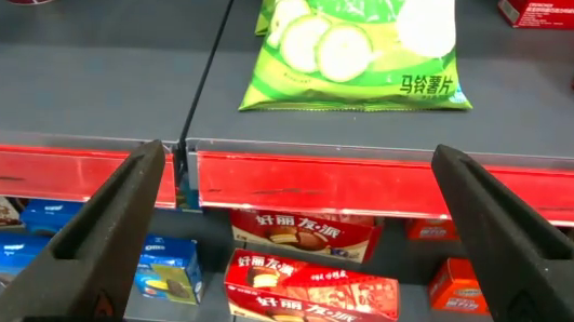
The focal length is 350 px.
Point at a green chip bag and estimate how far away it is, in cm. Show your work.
Pixel: (358, 52)
Edge pixels: (265, 40), (454, 40)
Size in pixels = 454 - 265 = 189 px
True size ≈ 13.2 cm
Depth = focal length × true size / size in pixels = 350 × 13.2 / 189 = 24.4 cm
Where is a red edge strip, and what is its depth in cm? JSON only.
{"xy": [274, 182], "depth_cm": 25.3}
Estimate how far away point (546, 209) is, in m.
0.247
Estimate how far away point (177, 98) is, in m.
0.291
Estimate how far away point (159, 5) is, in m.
0.405
